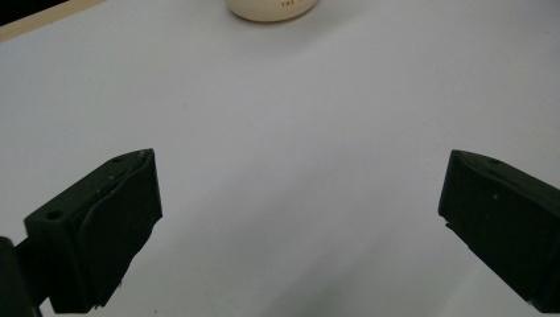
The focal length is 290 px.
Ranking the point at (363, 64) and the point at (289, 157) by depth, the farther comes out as the point at (363, 64).
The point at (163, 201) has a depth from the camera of 17.4 cm.
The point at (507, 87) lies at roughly 21.1 cm from the camera.
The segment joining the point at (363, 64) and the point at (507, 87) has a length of 10.6 cm.
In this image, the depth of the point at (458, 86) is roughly 21.4 cm.
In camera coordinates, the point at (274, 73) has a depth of 23.6 cm.
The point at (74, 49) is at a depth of 27.6 cm.
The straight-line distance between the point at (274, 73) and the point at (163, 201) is 13.2 cm.
